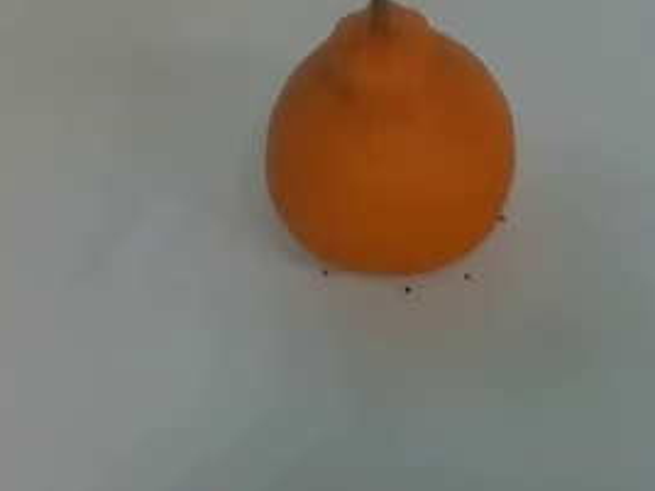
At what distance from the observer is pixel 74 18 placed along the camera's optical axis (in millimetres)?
617

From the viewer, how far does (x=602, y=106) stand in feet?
1.816

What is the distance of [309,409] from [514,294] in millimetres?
82

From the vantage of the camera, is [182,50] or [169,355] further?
[182,50]

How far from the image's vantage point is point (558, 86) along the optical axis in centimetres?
56.5

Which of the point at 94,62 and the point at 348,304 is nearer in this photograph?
the point at 348,304

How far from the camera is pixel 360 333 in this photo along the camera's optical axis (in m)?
0.484

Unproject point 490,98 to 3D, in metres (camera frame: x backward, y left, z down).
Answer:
(-0.493, -0.054, -0.049)

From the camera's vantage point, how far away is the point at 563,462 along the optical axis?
1.440ft

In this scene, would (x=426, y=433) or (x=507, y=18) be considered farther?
(x=507, y=18)

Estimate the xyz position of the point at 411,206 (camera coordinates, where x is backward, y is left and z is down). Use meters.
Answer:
(-0.477, -0.027, -0.013)

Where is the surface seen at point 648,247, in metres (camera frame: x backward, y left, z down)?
(-0.500, -0.110, 0.000)

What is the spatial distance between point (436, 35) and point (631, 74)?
11.4 centimetres

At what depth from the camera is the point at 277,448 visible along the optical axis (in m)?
0.453

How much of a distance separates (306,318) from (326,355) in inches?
0.70

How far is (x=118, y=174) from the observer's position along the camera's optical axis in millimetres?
549

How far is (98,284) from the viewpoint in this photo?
0.509 metres

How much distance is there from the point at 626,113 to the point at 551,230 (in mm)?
69

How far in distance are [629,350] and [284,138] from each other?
132 mm

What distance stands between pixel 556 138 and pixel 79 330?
18.5 cm

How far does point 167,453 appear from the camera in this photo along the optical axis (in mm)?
456
